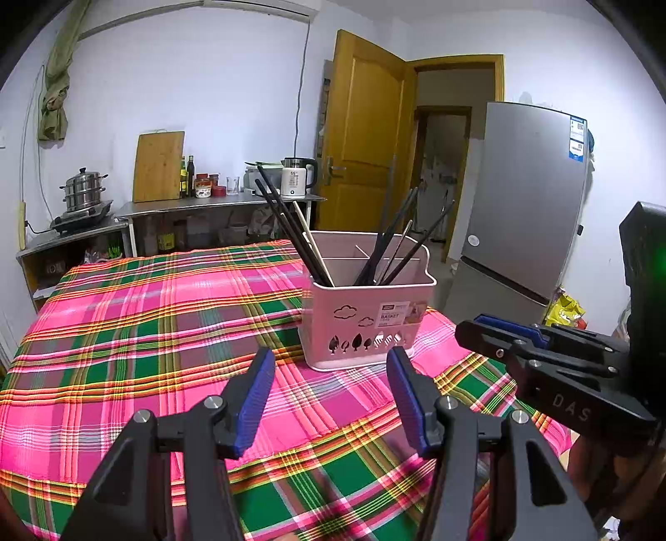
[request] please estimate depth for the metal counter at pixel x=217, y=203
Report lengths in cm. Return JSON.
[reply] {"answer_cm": 116}
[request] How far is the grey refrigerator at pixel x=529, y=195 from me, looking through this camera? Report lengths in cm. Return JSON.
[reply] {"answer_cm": 74}
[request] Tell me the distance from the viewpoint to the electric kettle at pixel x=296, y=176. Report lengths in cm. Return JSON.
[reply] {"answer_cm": 132}
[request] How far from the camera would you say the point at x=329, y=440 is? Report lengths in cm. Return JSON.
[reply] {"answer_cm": 21}
